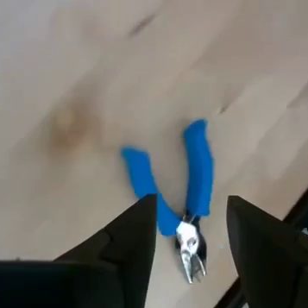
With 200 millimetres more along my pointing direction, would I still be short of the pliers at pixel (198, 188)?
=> No
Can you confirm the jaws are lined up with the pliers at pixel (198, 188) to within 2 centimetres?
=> No
